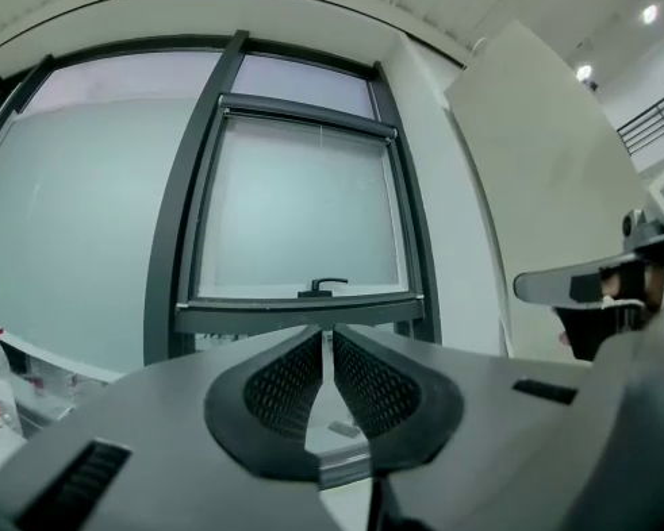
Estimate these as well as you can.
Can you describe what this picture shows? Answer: A wide-angle view past a gripper's two black fingers shows dark-framed frosted windows in a white room, with part of another device and a hand at the right.
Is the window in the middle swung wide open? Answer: No, it isn't.
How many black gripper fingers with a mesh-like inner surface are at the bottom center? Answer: Two
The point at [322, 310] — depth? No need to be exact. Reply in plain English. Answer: Approximately 648 millimetres.
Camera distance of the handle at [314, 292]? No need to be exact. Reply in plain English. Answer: Roughly 676 millimetres from the viewpoint.
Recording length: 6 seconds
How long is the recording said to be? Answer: The recording is 6 seconds long.
